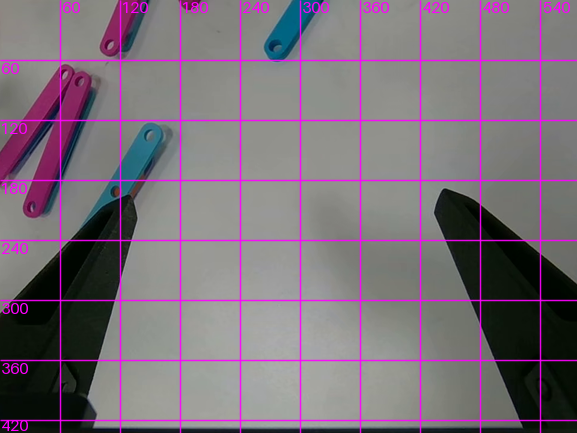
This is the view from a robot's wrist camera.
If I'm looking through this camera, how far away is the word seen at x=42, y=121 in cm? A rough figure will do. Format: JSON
{"result_cm": 32}
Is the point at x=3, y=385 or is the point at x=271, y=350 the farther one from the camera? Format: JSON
{"result": "point at x=271, y=350"}
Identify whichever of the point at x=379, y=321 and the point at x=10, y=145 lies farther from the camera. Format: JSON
{"result": "point at x=10, y=145"}
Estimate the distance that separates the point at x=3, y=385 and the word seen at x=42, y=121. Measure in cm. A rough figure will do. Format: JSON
{"result_cm": 33}
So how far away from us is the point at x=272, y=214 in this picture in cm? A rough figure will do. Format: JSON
{"result_cm": 27}
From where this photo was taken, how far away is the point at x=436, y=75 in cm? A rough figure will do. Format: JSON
{"result_cm": 26}
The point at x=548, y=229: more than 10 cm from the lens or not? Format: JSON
{"result": true}
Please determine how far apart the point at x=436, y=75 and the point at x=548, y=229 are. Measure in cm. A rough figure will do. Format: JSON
{"result_cm": 11}
